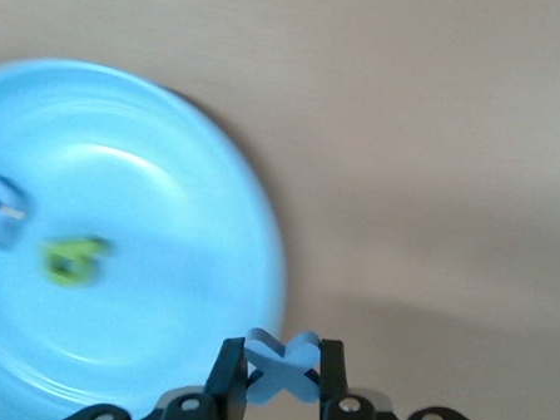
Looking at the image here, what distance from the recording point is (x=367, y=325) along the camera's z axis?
0.25m

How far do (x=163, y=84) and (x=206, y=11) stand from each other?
0.136ft

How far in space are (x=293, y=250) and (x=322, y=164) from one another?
4.6 centimetres

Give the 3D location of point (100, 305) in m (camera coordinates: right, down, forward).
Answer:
(-0.095, 0.051, 0.266)

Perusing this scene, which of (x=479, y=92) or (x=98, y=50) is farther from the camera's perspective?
(x=98, y=50)

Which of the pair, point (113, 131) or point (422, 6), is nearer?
point (422, 6)

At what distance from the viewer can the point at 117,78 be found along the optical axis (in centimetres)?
22.2

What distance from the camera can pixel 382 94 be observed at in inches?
9.16

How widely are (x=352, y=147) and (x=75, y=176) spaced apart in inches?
5.61

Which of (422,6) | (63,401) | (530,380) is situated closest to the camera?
(422,6)

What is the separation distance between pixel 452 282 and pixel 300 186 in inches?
3.64

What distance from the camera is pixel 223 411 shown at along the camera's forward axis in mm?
127

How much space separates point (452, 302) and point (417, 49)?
0.13 meters

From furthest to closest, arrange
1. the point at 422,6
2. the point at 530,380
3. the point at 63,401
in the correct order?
1. the point at 63,401
2. the point at 530,380
3. the point at 422,6

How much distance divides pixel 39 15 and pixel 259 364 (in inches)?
8.25

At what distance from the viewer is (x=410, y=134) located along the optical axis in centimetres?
23.4

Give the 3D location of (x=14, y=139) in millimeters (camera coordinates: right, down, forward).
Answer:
(-135, -36, 255)

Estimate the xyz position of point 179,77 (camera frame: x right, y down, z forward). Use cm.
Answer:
(-5.0, -6.6, 24.5)

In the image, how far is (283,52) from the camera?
0.24 metres

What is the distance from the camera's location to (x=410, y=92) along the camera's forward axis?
23.1cm

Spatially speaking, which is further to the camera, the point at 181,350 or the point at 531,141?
the point at 181,350

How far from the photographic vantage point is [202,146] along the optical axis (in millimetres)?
235

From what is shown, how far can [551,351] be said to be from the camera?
0.24m
